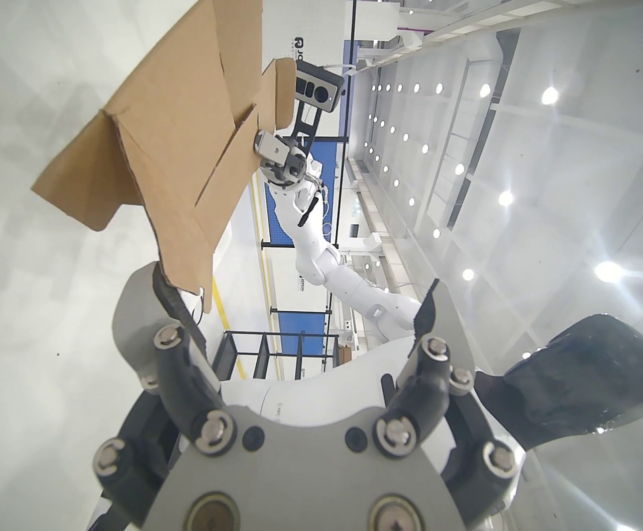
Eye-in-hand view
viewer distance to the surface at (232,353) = 90 in
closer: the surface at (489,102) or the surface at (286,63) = the surface at (286,63)
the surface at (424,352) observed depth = 3 in
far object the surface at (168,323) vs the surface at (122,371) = the surface at (122,371)
